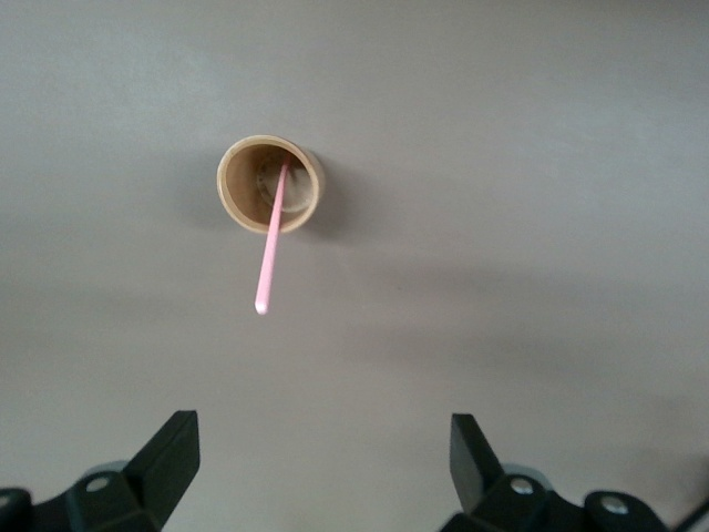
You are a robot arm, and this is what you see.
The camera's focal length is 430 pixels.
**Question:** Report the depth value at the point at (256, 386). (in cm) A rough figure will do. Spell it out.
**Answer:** fifty-three centimetres

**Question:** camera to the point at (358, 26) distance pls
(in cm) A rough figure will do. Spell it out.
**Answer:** forty-four centimetres

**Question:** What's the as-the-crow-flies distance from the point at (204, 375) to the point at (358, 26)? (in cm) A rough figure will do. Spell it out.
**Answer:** forty-three centimetres

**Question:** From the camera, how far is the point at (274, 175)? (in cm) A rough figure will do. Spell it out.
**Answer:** forty-four centimetres

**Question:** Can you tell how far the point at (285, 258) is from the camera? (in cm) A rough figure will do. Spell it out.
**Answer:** forty-nine centimetres

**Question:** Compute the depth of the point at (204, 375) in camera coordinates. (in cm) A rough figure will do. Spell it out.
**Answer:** fifty-two centimetres

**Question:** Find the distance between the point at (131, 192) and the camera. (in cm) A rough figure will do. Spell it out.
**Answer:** forty-seven centimetres

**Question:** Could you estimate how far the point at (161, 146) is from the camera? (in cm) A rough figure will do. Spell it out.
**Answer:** forty-six centimetres

